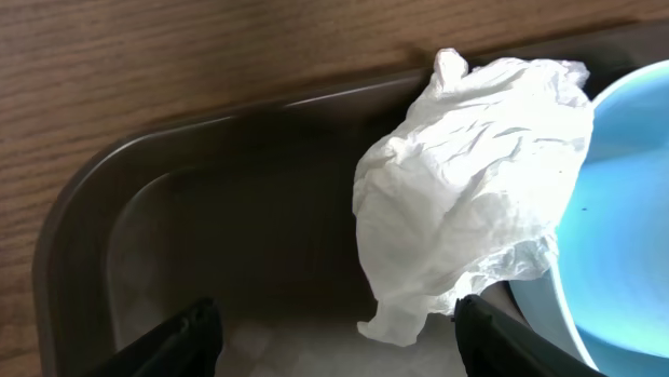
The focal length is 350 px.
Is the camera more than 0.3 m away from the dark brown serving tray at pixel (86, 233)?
no

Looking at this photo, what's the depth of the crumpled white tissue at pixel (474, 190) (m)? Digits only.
0.096

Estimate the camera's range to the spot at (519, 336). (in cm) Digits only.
6.8

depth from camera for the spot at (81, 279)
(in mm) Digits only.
127

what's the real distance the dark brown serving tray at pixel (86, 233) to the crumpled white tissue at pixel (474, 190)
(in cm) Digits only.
13.5

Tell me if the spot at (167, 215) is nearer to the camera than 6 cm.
no

